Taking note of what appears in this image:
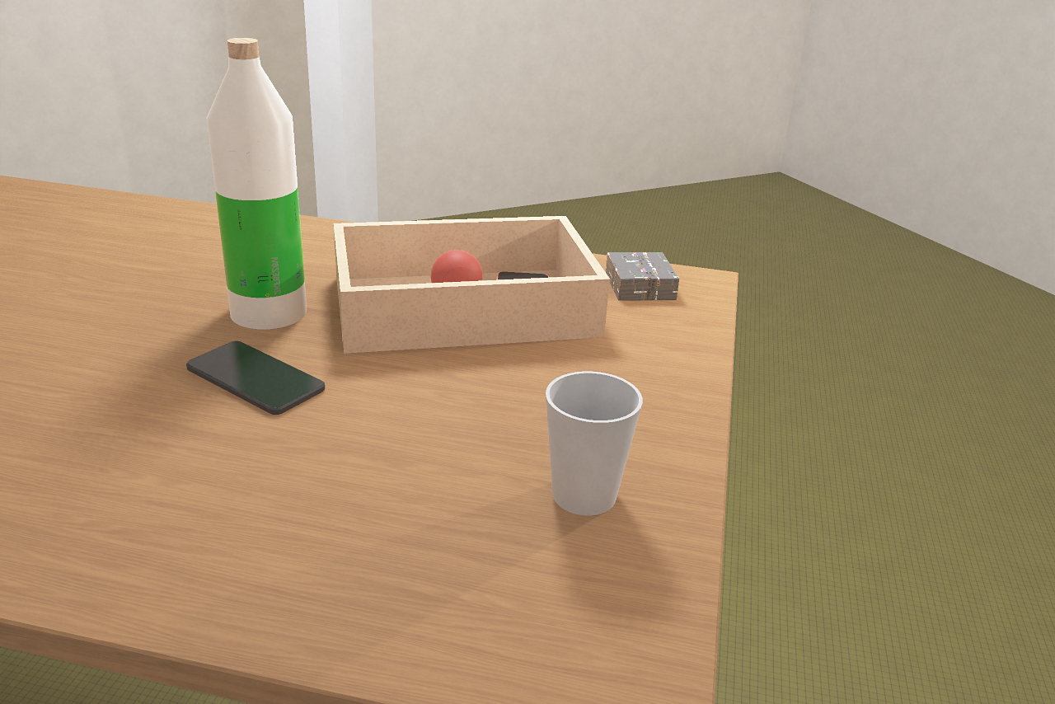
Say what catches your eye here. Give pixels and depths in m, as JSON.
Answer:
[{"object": "bottle", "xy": [256, 194], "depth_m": 0.980}, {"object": "phone", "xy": [255, 377], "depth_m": 0.949}]

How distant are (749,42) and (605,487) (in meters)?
3.736

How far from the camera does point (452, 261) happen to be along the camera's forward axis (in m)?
1.100

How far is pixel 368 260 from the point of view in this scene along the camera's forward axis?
3.846 ft

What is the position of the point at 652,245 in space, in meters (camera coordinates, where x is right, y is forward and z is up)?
(0.488, 3.602, 0.417)

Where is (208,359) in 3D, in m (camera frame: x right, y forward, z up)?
(-0.338, 0.976, -0.007)

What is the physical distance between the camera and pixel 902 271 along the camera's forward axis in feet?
11.463

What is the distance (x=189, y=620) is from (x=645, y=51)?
140.89 inches

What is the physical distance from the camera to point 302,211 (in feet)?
11.396

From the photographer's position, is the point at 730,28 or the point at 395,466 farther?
the point at 730,28

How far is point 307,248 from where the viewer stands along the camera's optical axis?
4.155 ft

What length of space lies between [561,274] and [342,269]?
12.16 inches

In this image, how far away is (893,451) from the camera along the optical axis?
95.53 inches

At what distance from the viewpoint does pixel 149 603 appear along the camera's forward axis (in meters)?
0.679

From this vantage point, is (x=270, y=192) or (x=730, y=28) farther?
(x=730, y=28)

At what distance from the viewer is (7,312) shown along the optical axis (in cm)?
106.1

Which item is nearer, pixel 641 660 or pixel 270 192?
pixel 641 660

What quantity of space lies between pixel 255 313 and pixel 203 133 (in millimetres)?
2388
